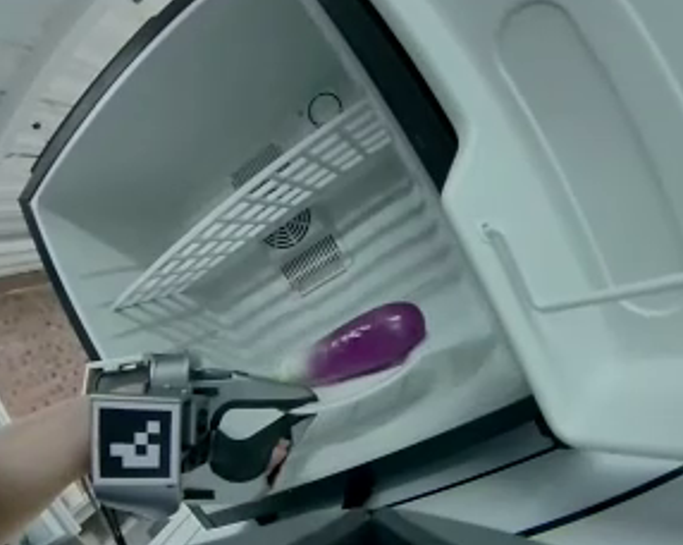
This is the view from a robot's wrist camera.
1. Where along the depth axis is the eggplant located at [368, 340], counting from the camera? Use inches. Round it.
12 in
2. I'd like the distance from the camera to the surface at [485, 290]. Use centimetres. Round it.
14 cm
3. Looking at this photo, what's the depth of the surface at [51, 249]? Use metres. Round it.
0.37 m
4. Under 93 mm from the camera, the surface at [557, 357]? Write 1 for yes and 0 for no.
0
